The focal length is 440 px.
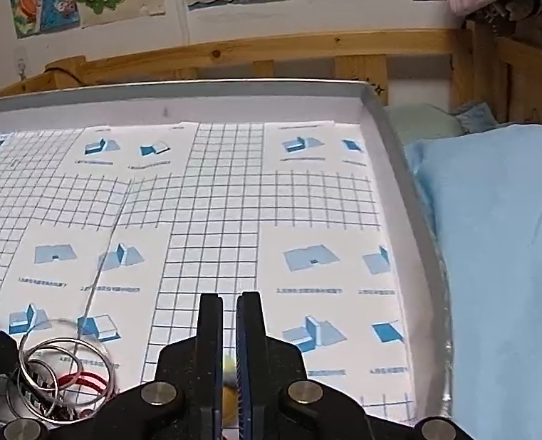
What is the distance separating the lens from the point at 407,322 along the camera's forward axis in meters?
0.20

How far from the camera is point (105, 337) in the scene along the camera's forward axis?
0.20 metres

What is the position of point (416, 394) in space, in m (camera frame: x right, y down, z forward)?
(0.063, 0.075, 0.170)

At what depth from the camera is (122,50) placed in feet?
3.43

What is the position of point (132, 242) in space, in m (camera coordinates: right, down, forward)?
(-0.078, 0.013, 0.240)

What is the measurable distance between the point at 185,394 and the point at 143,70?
1.07 meters

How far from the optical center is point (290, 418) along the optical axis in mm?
78

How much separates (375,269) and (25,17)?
126.1 cm

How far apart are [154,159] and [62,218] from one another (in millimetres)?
77

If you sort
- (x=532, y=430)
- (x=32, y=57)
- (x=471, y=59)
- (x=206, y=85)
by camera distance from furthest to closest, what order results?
1. (x=32, y=57)
2. (x=471, y=59)
3. (x=206, y=85)
4. (x=532, y=430)

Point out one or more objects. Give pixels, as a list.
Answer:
- rings (61, 376)

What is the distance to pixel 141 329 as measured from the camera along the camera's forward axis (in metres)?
0.20

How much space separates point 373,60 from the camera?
913 millimetres

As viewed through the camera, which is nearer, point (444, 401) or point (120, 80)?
point (444, 401)

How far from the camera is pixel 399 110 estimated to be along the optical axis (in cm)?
94.8

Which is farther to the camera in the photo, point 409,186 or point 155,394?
point 409,186

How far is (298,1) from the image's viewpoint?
92.5cm

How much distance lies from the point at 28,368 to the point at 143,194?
0.13m
